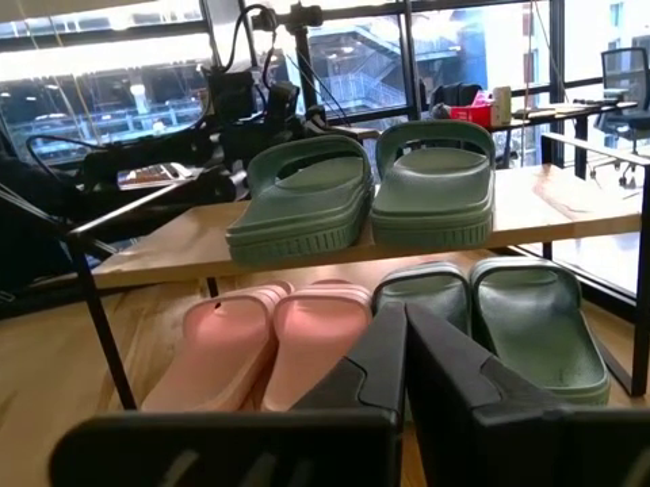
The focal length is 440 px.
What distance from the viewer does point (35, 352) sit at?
21.61 inches

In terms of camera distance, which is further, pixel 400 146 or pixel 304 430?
pixel 400 146

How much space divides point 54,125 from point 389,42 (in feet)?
9.107

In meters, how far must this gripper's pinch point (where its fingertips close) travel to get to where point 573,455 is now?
0.074

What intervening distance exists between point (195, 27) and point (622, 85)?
12.795 ft

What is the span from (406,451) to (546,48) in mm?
4989

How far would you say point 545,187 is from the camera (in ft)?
1.241

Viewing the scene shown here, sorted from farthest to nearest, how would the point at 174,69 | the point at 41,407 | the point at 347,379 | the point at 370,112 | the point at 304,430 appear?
the point at 370,112
the point at 174,69
the point at 41,407
the point at 347,379
the point at 304,430

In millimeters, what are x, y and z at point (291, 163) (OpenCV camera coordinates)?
(-28, -70, 385)

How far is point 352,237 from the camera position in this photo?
30.8 cm

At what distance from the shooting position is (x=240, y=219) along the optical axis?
12.26 inches

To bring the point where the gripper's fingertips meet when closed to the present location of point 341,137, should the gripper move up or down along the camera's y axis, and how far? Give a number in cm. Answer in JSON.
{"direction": "up", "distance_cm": 11.2}

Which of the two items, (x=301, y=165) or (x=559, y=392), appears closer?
(x=559, y=392)

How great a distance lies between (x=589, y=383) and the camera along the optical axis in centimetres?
31.7

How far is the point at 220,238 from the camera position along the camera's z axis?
0.388 metres

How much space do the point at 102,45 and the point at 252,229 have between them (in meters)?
3.593

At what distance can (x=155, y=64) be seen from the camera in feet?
10.845

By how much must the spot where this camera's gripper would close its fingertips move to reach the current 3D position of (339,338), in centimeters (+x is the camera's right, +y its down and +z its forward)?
(-0.6, 7.3, 31.3)

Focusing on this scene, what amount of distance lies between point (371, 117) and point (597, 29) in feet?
8.396

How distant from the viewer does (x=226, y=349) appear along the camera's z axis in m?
0.430

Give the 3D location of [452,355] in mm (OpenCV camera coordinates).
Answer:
(22, 19, 74)

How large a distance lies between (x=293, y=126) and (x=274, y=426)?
2.200 feet

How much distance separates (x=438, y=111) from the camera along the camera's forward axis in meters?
3.148

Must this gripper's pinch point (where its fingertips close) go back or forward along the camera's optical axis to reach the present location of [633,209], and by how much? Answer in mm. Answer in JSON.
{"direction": "forward", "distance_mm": 184}

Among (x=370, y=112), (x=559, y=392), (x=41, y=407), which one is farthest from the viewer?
(x=370, y=112)

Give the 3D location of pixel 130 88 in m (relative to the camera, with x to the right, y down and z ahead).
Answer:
(-1.405, -1.128, 3.321)

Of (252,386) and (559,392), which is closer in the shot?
(559,392)
